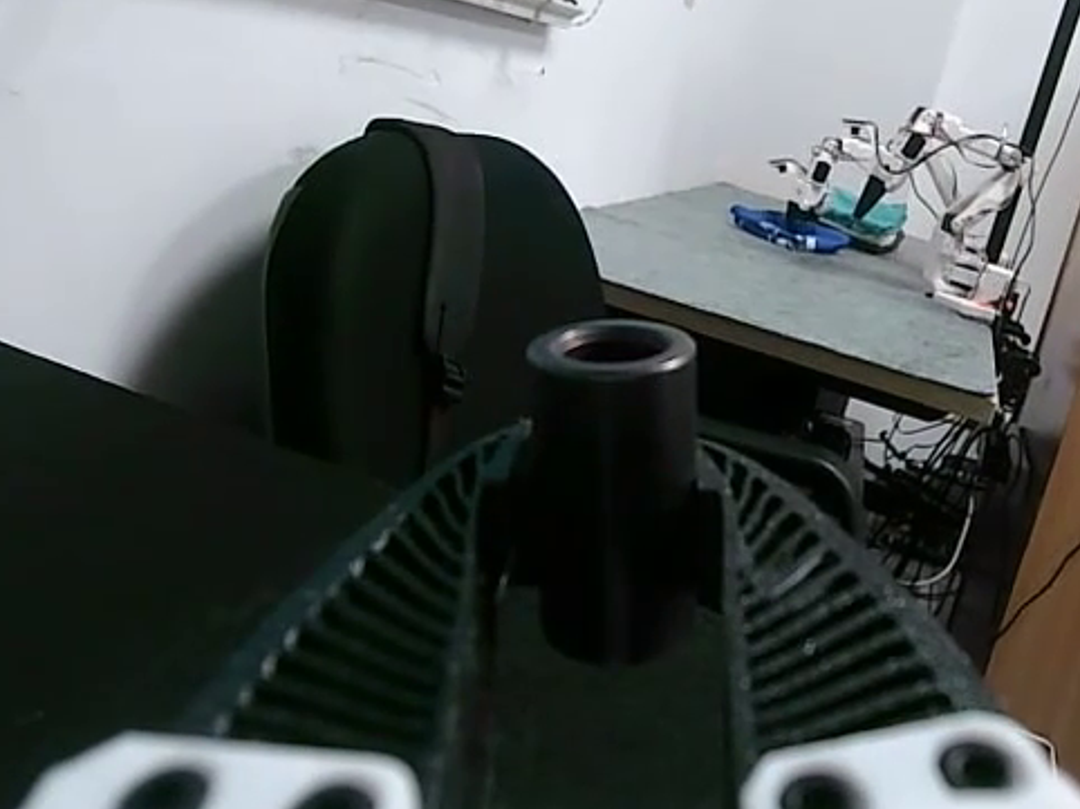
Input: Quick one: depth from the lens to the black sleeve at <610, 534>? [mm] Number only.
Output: 117
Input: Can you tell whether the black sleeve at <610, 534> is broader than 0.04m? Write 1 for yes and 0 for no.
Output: 0
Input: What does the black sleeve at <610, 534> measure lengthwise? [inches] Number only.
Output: 1.6
